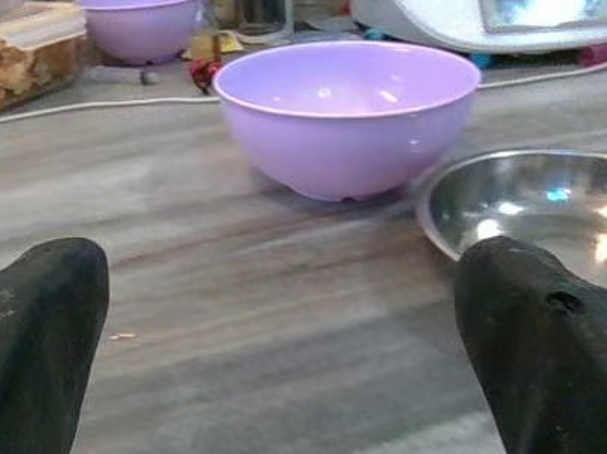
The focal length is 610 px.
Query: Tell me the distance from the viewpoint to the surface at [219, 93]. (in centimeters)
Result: I'd estimate 30.7 centimeters.
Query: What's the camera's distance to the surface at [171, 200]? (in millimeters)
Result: 344 millimeters from the camera.
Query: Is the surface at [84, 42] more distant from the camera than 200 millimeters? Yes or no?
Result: yes
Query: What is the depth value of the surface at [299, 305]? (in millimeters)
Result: Roughly 258 millimeters.
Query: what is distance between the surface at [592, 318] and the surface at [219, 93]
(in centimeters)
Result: Looks like 25.9 centimeters.
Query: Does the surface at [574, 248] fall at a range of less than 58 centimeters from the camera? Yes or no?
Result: yes
